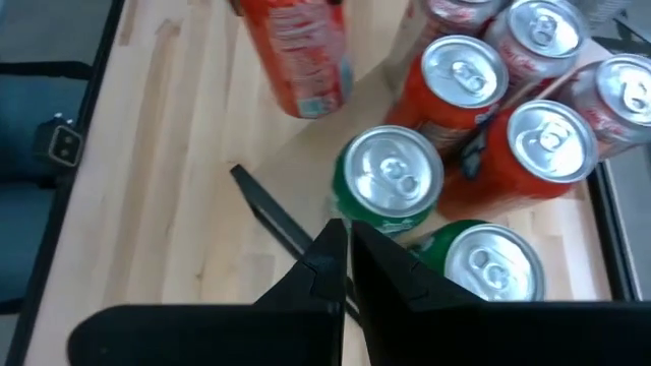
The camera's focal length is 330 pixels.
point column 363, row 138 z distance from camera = 19 cm.
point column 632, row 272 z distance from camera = 43 cm.
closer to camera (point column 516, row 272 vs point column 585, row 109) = Point column 516, row 272.
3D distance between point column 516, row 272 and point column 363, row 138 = 11 cm.
